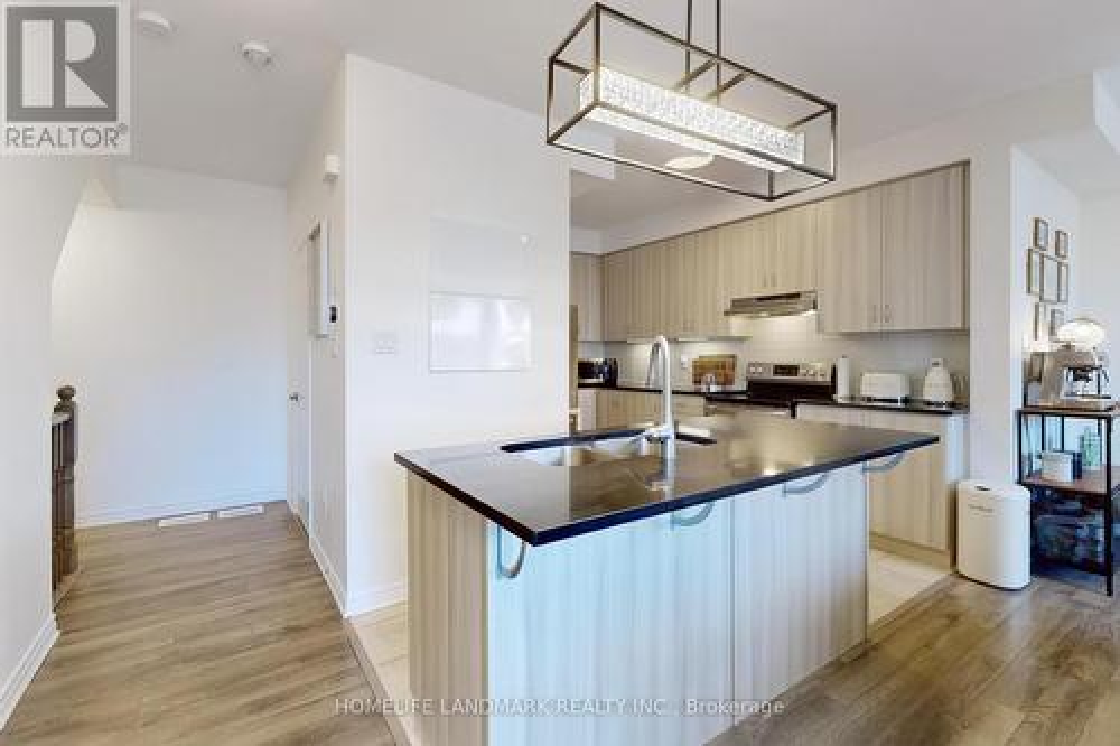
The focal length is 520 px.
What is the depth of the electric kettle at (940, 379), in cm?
332.2
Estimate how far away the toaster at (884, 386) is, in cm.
352.3
